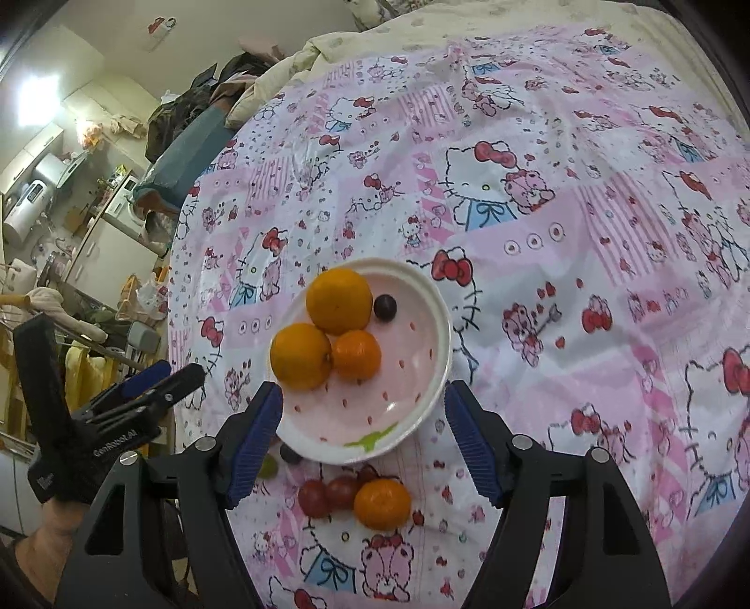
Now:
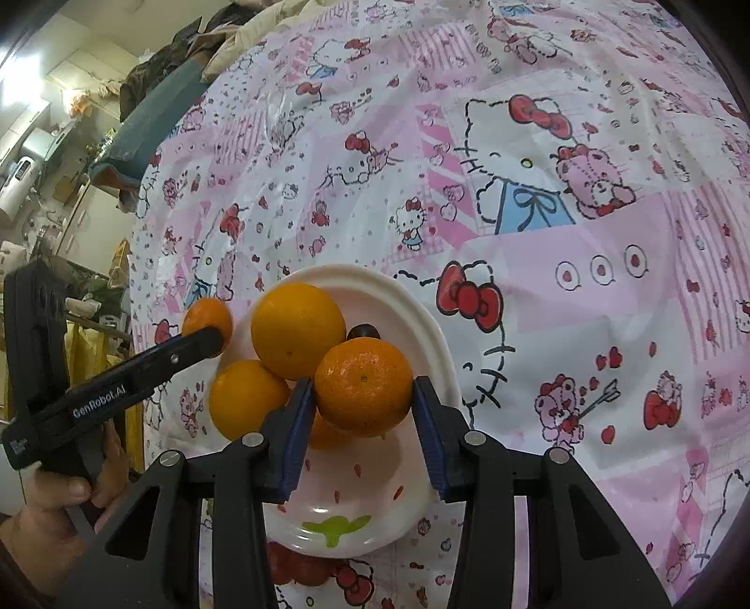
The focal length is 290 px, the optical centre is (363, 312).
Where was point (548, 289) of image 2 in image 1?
[500, 257]
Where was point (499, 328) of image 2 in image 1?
[472, 282]
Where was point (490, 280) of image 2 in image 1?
[463, 256]
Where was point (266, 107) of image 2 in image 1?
[292, 153]
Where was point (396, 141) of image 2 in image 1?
[399, 180]
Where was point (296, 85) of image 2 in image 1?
[318, 136]
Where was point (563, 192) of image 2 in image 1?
[509, 202]
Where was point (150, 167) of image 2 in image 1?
[190, 196]
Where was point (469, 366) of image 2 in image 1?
[456, 308]
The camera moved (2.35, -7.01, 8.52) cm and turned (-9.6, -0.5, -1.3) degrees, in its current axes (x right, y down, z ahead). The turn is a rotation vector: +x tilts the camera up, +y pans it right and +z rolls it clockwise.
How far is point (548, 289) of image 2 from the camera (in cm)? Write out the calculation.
Match in image 1: (500, 257)
Lens distortion: too large to triangulate
Depth ≈ 13.0 cm
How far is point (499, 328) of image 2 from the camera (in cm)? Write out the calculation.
Match in image 1: (472, 282)
Lens distortion: too large to triangulate
Depth ≈ 14.0 cm
